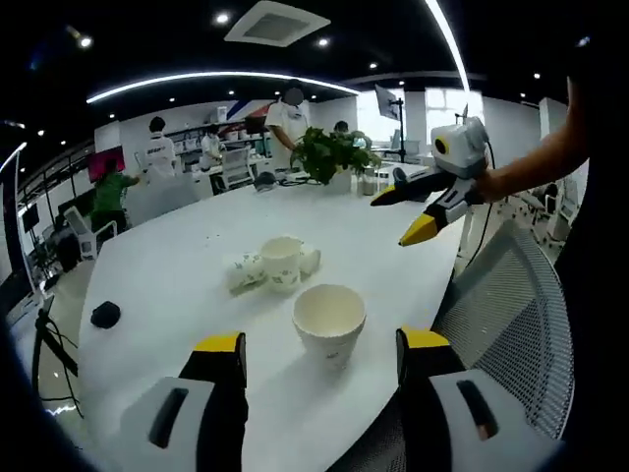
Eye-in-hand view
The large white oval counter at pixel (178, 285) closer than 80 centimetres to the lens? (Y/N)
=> Y
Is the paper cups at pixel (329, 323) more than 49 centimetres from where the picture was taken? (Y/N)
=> N
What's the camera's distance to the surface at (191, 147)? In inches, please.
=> 150.7 inches
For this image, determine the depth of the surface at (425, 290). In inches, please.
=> 13.3 inches
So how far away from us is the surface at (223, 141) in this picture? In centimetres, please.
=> 452.1 centimetres
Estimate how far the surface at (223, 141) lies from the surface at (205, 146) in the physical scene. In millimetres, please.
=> 1414 millimetres
